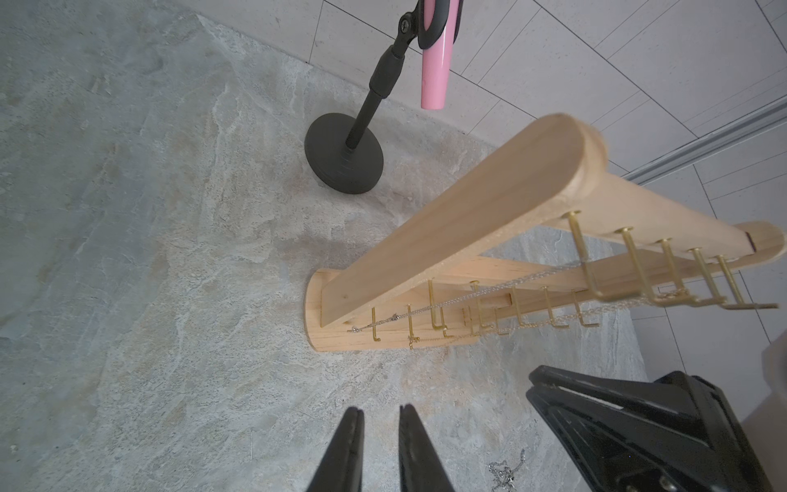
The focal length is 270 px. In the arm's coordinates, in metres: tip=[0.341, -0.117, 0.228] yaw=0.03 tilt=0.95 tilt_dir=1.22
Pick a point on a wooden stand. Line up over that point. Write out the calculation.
Wooden stand: at (542, 178)
Where the gripper would land: (283, 390)
Error right in the image ≈ 0.025 m
Error up in the image ≈ 0.063 m
Image right, in the arm's axes = (cos(yaw), sin(yaw)) = (cos(0.03), sin(0.03)) = (1.000, 0.030)
Image up, in the arm's axes = (-sin(yaw), cos(yaw)) = (-0.030, 1.000)
Move = error right * image right + error up * image up = 0.025 * (1.000, 0.030) + 0.063 * (-0.030, 1.000) = (0.023, 0.064) m
New position = tip + move = (0.341, -0.117) + (0.023, 0.064) = (0.364, -0.053) m
Length of the move = sqrt(0.023^2 + 0.064^2) = 0.068 m
Lined up before the move (within 0.02 m)? 0.068 >= 0.02, so no
